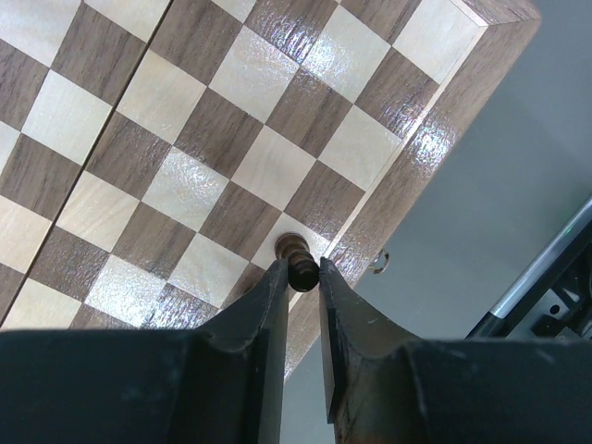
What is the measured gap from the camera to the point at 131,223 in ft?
0.563

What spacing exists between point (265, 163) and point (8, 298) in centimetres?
14.2

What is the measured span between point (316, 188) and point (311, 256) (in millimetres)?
38

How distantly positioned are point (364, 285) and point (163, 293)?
0.379 ft

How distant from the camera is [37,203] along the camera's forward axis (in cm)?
16.4

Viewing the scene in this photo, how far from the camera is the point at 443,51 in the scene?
16.7cm

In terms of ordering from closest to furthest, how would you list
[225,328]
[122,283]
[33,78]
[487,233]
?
1. [225,328]
2. [33,78]
3. [122,283]
4. [487,233]

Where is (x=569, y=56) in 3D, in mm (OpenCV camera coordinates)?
(150, -92, 199)

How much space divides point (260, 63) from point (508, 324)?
8.70 inches

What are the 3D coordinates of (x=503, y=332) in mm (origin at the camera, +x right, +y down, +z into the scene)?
(134, 73, 237)

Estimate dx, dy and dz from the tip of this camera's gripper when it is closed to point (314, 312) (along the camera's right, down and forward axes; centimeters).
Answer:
(0.7, 2.9, 4.7)

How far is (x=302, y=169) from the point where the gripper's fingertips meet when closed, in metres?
0.051

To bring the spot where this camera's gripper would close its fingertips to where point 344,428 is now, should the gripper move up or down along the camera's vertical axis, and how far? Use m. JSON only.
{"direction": "down", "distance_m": 0.023}

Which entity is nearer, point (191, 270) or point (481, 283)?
point (191, 270)

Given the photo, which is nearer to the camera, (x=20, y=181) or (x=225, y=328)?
(x=225, y=328)

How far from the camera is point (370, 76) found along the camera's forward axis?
0.166m

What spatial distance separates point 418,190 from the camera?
7.25 inches

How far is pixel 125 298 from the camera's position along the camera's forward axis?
18.1 cm

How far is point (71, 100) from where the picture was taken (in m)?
0.155

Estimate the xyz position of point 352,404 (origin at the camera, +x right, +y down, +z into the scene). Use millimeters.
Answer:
(9, 30, 60)

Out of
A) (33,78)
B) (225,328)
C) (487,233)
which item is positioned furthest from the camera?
(487,233)

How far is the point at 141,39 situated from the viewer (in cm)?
15.2

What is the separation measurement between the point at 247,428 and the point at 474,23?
0.612 feet

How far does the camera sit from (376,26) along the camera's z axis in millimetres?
161

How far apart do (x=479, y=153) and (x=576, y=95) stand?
0.210ft

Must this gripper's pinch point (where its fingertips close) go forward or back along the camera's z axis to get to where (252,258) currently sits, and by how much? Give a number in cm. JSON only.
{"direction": "forward", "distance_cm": 3.4}

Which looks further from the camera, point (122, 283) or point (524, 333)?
point (524, 333)
